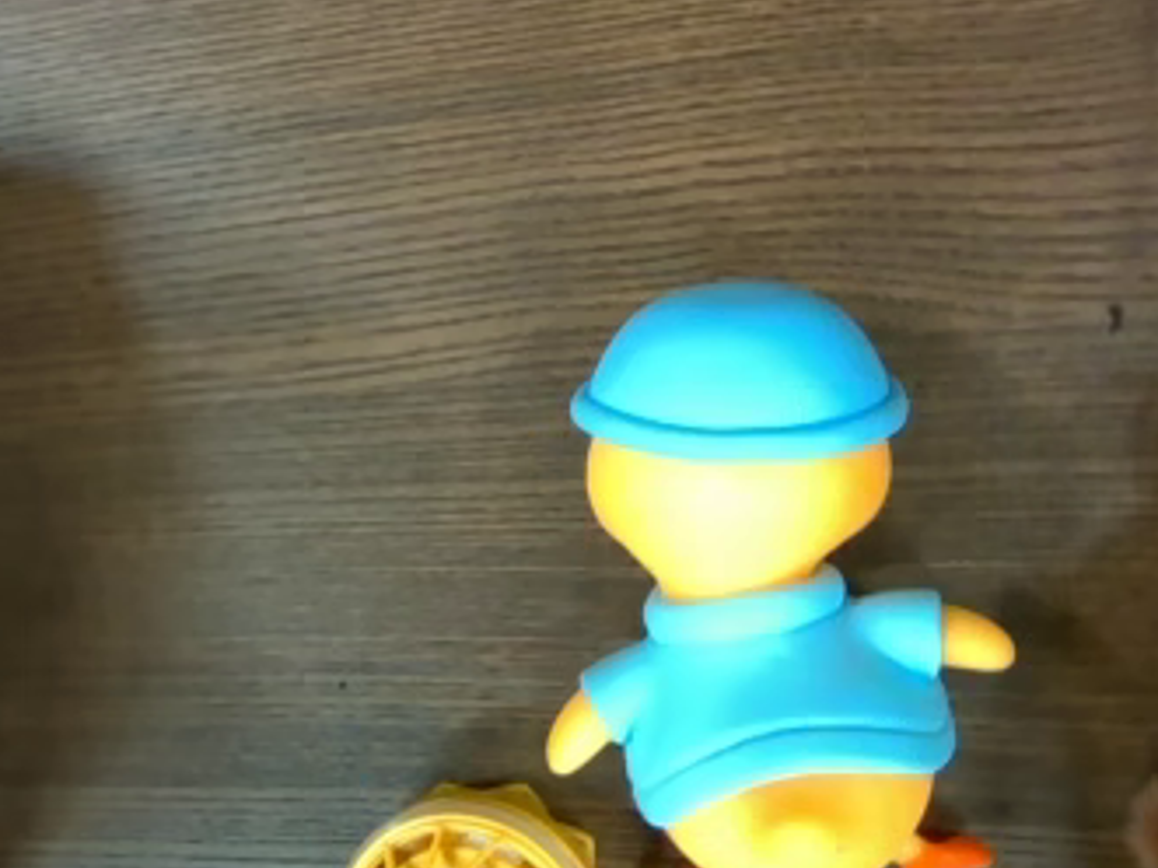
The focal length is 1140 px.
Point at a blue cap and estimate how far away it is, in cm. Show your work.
Pixel: (743, 372)
Endpoints: (596, 371), (883, 371)
Apparent size = 883 − 596 = 287 px
Actual size ≈ 4.5 cm
Depth = focal length × actual size ÷ apparent size = 1140 × 4.5 ÷ 287 = 17.9 cm
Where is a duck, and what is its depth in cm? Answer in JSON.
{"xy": [774, 715], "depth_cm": 17.7}
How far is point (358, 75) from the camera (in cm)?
22.7
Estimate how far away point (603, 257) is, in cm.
22.0
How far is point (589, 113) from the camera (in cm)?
21.8
